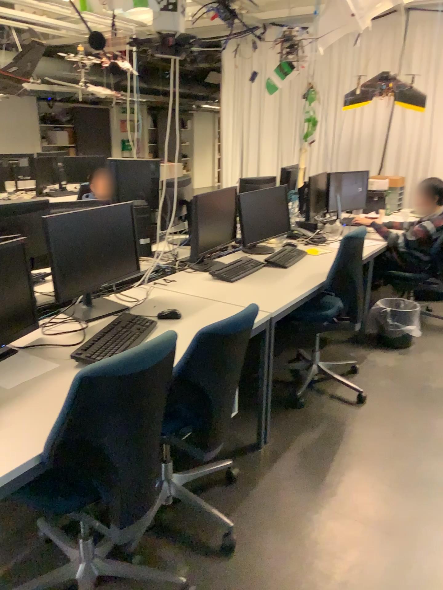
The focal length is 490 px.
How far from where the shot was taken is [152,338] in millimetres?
1321

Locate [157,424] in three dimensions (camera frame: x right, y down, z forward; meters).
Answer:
(-0.18, 0.39, 1.41)

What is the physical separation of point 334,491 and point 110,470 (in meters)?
1.25

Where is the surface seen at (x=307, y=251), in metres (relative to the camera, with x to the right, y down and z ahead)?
(0.61, -0.26, 3.47)

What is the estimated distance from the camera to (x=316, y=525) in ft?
6.57

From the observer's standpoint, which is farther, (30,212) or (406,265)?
(406,265)

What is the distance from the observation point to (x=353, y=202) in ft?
15.3

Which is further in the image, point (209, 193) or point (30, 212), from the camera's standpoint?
point (209, 193)

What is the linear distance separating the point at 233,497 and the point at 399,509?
711 mm

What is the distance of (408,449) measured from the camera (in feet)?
8.18

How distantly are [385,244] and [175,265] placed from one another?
1.93 m

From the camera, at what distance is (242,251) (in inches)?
134

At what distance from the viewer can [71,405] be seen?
3.89 feet

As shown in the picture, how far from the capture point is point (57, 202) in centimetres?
257

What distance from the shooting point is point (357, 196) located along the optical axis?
15.4 feet

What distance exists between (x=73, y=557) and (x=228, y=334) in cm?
95

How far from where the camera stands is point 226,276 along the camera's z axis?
2836 millimetres

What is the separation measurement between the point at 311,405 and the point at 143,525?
1.58m

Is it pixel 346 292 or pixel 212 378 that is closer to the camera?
pixel 212 378

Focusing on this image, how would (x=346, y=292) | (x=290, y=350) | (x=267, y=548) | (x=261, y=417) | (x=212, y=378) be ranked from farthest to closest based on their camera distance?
1. (x=290, y=350)
2. (x=346, y=292)
3. (x=261, y=417)
4. (x=267, y=548)
5. (x=212, y=378)

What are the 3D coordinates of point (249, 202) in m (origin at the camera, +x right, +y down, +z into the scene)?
(0.20, -0.59, 3.36)

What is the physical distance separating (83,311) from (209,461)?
0.91 meters

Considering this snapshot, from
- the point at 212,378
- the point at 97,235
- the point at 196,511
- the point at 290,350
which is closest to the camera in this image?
the point at 212,378
